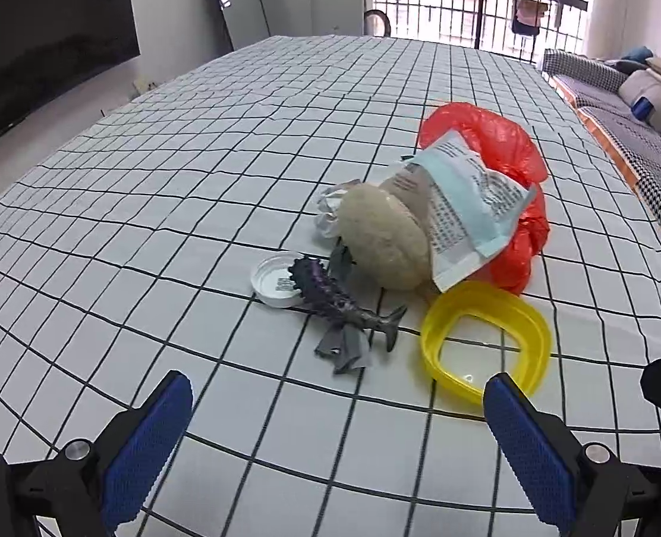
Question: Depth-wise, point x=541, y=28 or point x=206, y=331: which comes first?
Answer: Point x=206, y=331

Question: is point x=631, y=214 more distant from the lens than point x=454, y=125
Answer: Yes

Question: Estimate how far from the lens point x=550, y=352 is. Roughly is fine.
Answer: 17 centimeters

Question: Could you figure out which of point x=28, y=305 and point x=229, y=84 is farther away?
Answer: Point x=229, y=84

